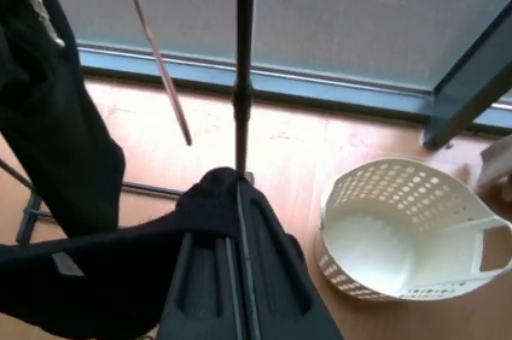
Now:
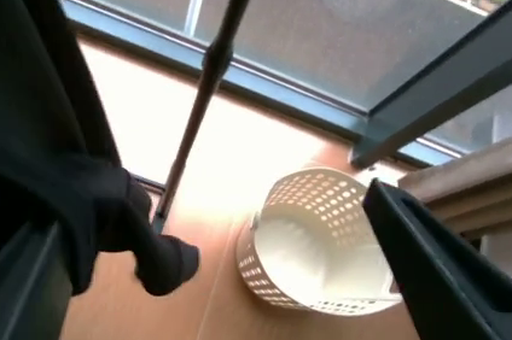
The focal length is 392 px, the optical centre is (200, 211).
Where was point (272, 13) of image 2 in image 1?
[309, 23]
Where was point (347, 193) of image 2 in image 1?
[417, 178]
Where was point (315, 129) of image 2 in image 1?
[378, 119]
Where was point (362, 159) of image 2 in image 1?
[435, 139]
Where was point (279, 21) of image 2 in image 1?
[318, 28]
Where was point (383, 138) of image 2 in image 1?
[451, 113]
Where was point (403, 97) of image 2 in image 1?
[465, 68]
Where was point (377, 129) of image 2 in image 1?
[445, 106]
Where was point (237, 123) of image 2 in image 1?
[297, 130]
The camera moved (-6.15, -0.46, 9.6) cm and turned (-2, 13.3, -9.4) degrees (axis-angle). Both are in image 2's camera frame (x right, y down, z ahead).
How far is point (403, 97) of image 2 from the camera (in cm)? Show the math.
In image 1: (465, 68)
Lens distortion: small
With the camera's turn undone = (465, 68) rotated by (2, -13.3, 9.4) degrees = (369, 104)
Parallax in x = 369 - 403 = -34 px
Pixels from centre = 369 - 200 = 169 px
Depth = (focal length * move right - pixels from centre * move ahead) / parallax = (392 * (-6.15) - 169 * 9.6) / (-34) = (-2410.8 - 1622.4) / (-34) = -4033.2 / (-34) = 118.6 cm
